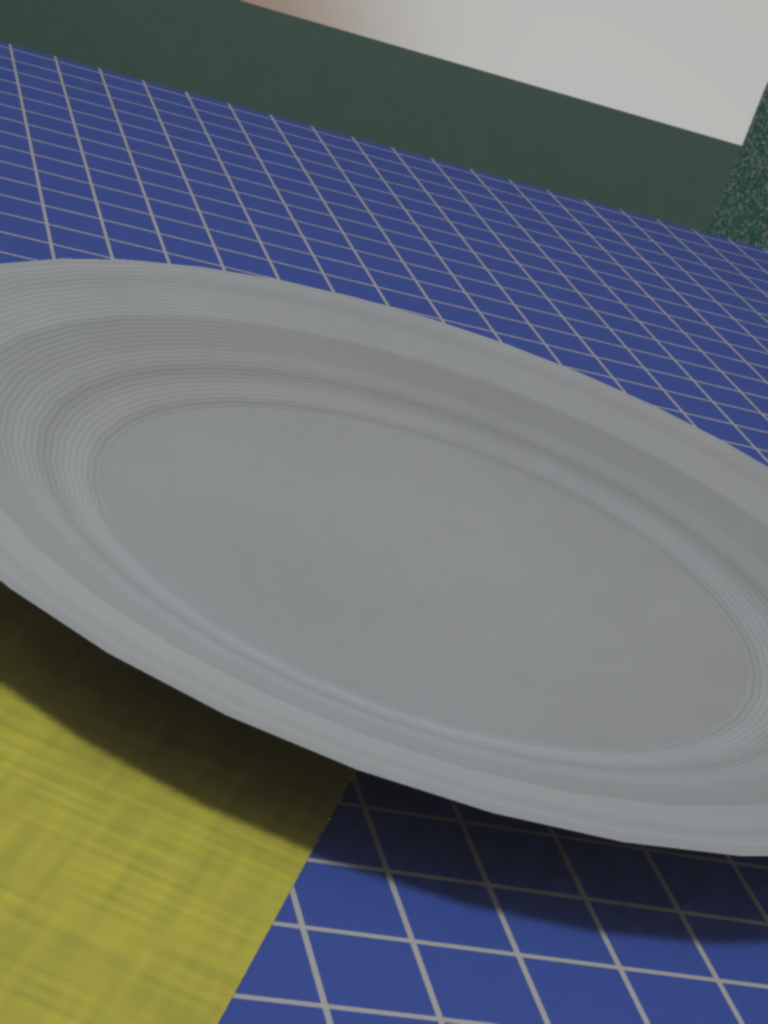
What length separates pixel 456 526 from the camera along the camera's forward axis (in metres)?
0.470

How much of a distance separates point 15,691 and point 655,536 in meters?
0.210

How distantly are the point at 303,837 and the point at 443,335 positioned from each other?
0.252 metres

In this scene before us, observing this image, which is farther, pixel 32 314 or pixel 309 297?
pixel 309 297

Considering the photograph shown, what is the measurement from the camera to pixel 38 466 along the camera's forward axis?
0.413 m

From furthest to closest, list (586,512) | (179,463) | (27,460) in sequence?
(586,512) → (179,463) → (27,460)

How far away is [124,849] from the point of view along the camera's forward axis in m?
0.312

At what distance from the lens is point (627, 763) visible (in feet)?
1.246

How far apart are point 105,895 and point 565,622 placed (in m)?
0.166

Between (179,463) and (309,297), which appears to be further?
(309,297)

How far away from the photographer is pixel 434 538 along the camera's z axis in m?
0.459

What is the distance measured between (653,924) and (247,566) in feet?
0.392

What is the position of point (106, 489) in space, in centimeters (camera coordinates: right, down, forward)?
(-6.0, -0.5, 42.5)

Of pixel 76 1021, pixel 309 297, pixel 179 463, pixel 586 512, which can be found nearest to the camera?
pixel 76 1021

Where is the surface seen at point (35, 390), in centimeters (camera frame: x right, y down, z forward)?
(-8.0, -2.8, 44.7)

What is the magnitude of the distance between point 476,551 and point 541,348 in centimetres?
20.1

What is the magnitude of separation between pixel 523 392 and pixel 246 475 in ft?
0.387

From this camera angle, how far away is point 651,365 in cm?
67.3

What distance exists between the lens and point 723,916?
0.354 metres

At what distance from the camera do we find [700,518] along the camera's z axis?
20.20 inches

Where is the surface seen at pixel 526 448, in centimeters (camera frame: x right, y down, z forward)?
(3.8, -1.7, 52.8)

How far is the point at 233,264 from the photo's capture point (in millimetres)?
623

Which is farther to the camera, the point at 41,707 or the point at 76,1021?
the point at 41,707
